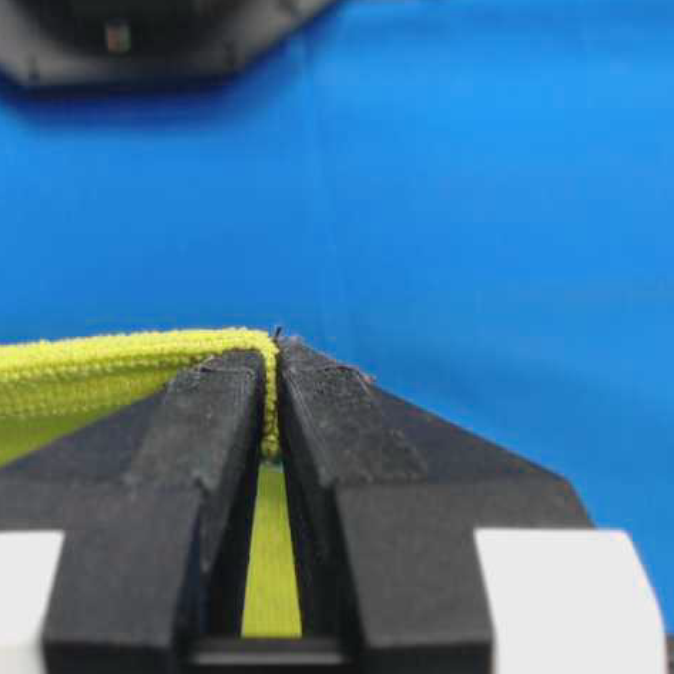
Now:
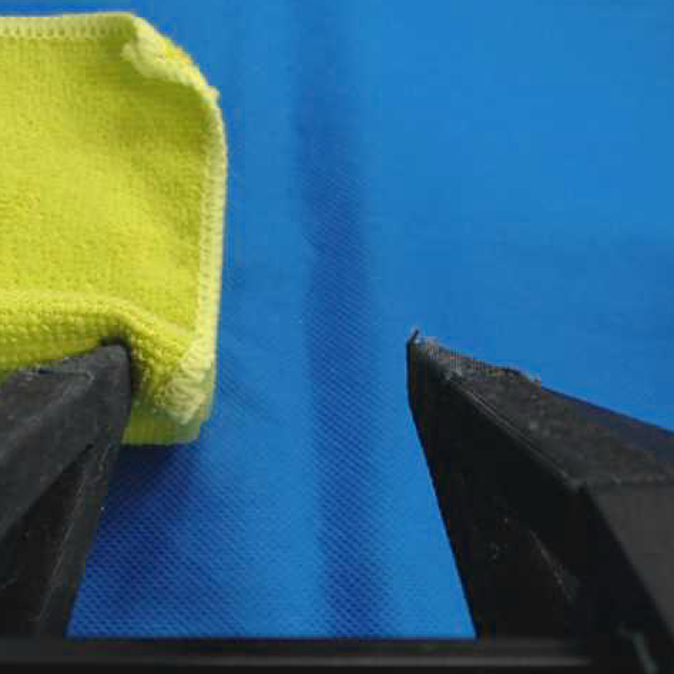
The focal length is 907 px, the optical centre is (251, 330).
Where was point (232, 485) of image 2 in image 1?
out of view
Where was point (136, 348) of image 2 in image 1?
moved
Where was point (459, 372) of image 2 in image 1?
on the gripper
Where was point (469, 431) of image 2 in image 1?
on the gripper
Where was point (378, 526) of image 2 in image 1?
out of view
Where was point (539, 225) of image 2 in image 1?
out of view
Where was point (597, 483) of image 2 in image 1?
on the gripper
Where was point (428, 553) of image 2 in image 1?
out of view
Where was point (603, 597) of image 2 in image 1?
on the gripper
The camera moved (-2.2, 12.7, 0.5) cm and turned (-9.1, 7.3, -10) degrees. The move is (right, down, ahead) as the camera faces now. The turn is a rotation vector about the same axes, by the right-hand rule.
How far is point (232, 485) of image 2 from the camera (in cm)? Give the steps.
Same point in image 1: out of view, so can't triangulate
Depth by eye ≈ 19.0 cm
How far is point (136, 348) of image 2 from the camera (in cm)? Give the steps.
Same point in image 1: it moved, so can't triangulate
Depth by eye ≈ 16.0 cm
